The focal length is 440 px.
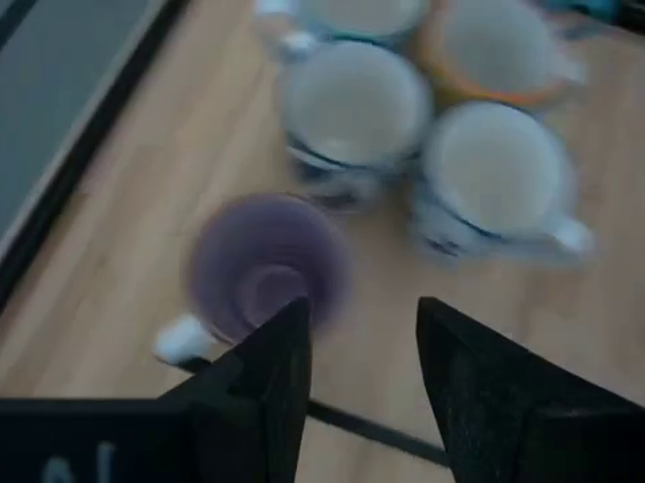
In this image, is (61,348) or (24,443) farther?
(61,348)

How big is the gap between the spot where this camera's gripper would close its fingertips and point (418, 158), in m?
0.16

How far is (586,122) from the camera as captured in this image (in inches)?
21.80

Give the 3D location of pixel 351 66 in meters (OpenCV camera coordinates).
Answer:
(0.017, -0.102, 0.253)

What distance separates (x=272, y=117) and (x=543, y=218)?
0.36 metres

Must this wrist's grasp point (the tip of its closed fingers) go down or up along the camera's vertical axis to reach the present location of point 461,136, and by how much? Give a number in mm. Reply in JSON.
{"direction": "up", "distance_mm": 80}

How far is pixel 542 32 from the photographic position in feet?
0.89

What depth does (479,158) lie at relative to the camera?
0.25m

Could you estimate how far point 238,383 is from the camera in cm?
6.4

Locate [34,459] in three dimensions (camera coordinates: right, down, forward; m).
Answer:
(-0.023, 0.018, 0.035)

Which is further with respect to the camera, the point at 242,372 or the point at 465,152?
the point at 465,152

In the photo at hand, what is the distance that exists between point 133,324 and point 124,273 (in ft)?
0.18

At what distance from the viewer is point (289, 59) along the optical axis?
0.923 feet

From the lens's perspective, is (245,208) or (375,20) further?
(375,20)

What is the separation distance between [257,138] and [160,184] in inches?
4.77

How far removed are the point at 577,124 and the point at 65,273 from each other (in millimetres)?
632

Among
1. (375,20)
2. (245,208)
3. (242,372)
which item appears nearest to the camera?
(242,372)

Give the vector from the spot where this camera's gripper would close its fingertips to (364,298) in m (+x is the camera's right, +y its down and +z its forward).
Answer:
(0.033, 0.042, 0.360)

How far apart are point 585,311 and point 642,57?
383 mm

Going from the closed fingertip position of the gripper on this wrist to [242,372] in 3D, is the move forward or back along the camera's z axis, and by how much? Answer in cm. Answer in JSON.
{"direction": "back", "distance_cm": 4.1}

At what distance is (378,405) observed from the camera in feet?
1.45

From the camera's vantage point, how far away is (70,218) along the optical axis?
0.47m

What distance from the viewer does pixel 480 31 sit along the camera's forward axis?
273mm

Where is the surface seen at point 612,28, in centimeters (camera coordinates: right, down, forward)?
(40.8, -30.0, 59.9)

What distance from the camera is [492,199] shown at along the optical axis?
242 millimetres

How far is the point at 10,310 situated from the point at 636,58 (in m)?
0.83

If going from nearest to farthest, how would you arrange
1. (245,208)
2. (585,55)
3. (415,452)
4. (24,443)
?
(24,443), (245,208), (415,452), (585,55)
